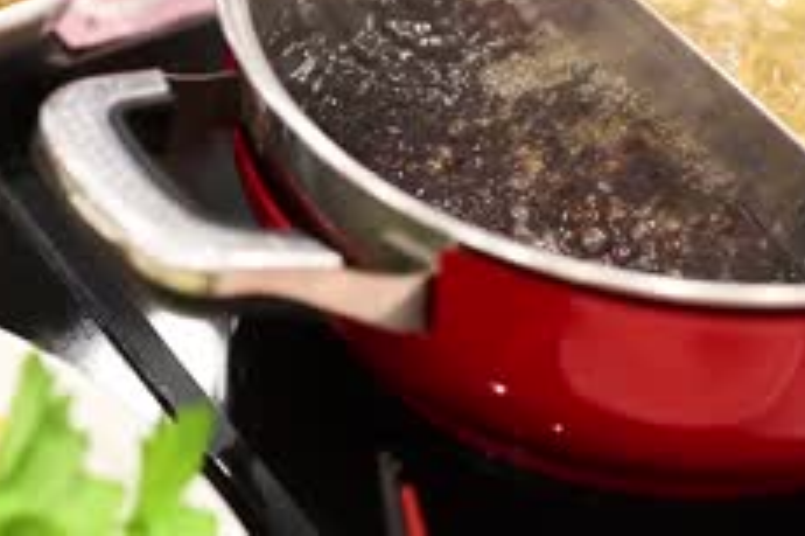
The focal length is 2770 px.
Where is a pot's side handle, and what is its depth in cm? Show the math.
Pixel: (190, 232)
Edges: (40, 124), (421, 327)
Span in the image = sqrt((421 - 40)**2 + (327 - 124)**2) = 432 px
True span ~ 11.2 cm
Distance from the camera = focal length * true span / span in the image = 2770 * 11.2 / 432 = 71.8 cm
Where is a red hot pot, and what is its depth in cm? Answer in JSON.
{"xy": [670, 331], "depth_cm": 71.9}
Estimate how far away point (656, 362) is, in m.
0.728
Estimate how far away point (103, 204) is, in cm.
71.7
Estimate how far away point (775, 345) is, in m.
0.725
